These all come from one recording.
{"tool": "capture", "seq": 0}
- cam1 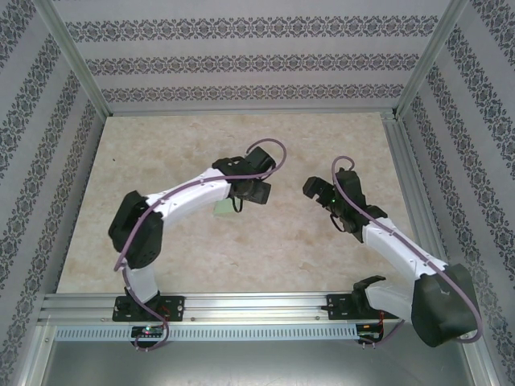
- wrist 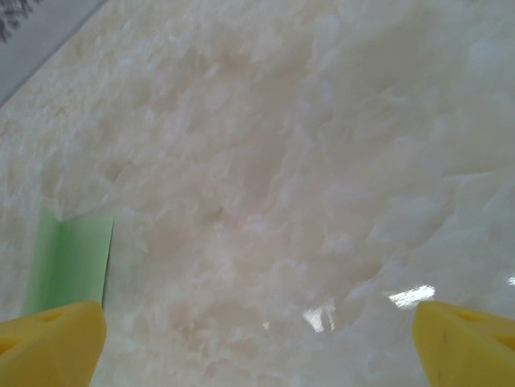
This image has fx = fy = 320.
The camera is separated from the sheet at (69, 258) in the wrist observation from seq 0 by 321 mm.
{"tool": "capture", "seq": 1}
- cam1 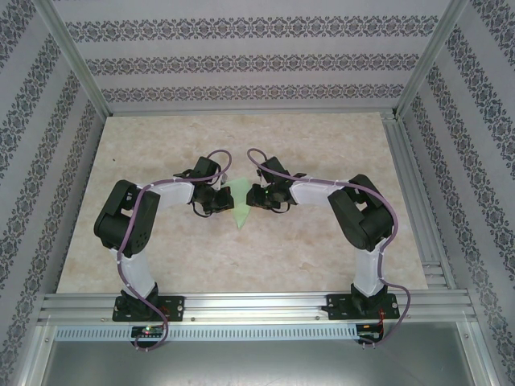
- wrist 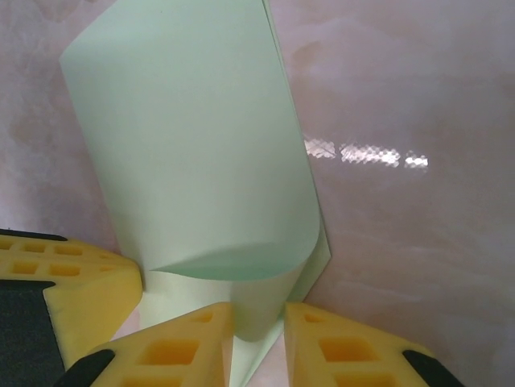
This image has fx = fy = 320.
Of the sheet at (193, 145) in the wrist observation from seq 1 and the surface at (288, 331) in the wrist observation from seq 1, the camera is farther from the sheet at (193, 145) in the wrist observation from seq 1.
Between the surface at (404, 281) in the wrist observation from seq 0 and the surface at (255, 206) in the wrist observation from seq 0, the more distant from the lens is the surface at (255, 206) in the wrist observation from seq 0.
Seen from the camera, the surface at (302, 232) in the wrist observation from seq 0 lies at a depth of 204 mm.
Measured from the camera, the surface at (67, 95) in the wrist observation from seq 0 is 396 mm away.
